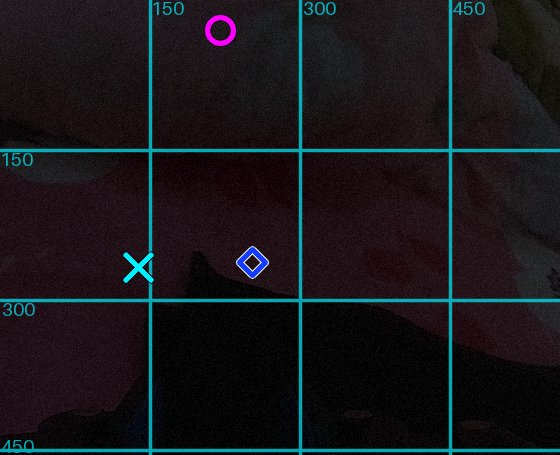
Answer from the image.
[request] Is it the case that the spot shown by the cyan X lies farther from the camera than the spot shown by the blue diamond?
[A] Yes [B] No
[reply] [B]
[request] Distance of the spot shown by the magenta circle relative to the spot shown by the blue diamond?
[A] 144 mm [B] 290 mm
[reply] [A]
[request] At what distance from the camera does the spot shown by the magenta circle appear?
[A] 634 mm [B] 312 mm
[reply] [B]
